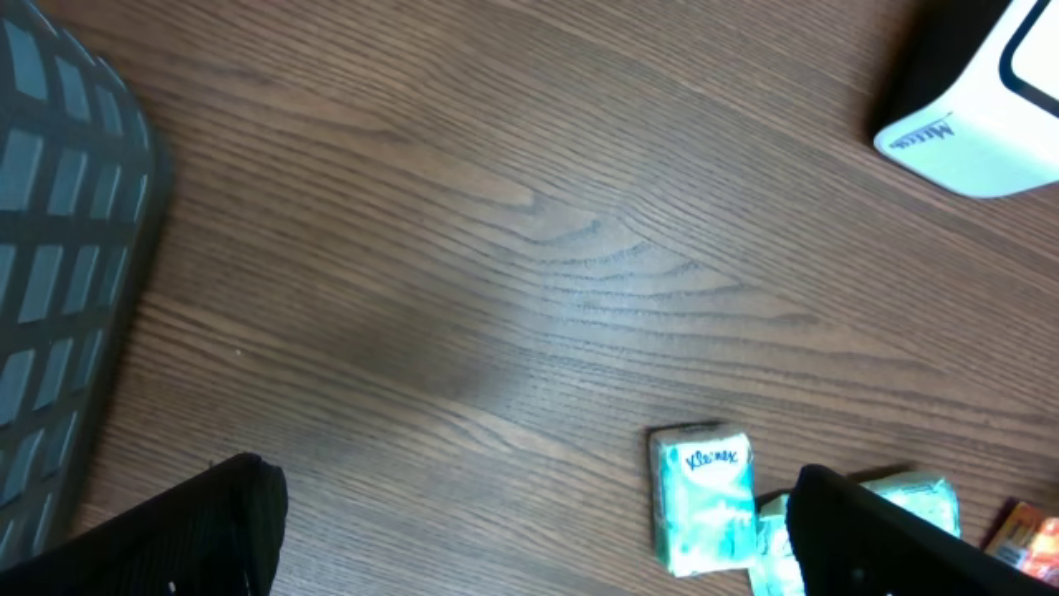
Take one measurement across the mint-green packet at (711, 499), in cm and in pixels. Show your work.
Actual size ≈ 5.2 cm
Edge pixels: (654, 503), (753, 497)
Size in pixels = √((753 − 654)² + (503 − 497)²) = 99 px
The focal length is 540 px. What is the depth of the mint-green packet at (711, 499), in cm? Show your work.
Distance from the camera = focal length × actual size ÷ size in pixels = 540 × 5.2 ÷ 99 = 28.4 cm
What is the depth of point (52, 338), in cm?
19.0
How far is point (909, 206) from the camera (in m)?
0.33
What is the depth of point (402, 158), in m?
0.28
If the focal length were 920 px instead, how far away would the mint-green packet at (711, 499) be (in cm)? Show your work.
Distance from the camera = focal length × actual size ÷ size in pixels = 920 × 5.2 ÷ 99 = 48.3 cm
